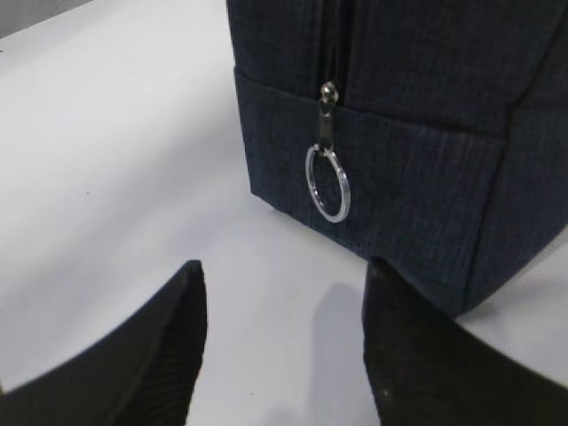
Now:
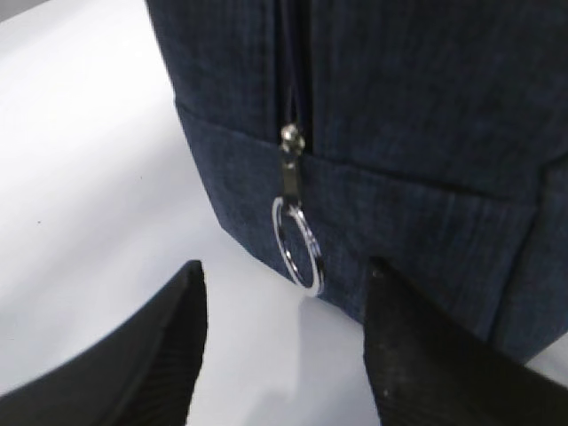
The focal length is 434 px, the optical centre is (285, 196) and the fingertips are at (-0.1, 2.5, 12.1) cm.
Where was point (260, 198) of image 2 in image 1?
[296, 150]
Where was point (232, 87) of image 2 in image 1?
[285, 54]
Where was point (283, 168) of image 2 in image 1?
[320, 118]
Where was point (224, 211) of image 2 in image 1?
[262, 169]
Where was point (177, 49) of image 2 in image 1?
[245, 25]
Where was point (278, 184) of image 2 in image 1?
[314, 134]
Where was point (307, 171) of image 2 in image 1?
[338, 121]
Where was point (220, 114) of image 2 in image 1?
[272, 77]
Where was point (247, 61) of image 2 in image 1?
[299, 33]
